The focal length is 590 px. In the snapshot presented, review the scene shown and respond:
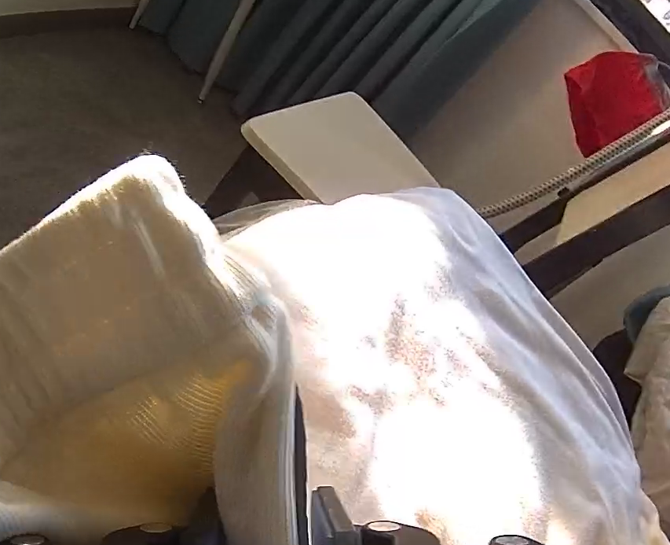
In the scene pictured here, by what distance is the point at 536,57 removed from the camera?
127.0cm

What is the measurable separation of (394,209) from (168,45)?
1.513 meters

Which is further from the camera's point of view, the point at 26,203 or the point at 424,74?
the point at 424,74

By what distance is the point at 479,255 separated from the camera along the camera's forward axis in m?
0.397

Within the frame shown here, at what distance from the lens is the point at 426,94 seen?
137.2 cm

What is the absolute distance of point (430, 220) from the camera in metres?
0.383

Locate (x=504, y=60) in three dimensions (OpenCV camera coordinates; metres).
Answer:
(0.414, -0.519, 1.309)

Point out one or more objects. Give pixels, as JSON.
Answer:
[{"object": "white knit garment", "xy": [124, 318]}]

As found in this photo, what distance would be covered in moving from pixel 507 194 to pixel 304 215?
1189 mm

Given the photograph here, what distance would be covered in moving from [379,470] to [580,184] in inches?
33.12

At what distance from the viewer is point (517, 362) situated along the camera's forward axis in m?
0.346

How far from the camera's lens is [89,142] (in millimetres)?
1258

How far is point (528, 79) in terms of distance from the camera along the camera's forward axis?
1296 millimetres

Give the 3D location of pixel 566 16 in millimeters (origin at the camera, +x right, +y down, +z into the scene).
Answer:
(548, -613, 1203)

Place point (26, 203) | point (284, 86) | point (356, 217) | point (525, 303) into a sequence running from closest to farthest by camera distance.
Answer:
1. point (356, 217)
2. point (525, 303)
3. point (26, 203)
4. point (284, 86)

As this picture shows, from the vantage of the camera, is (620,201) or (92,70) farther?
(92,70)

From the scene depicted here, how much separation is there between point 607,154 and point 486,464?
2.680ft

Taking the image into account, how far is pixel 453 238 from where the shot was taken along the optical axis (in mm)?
386
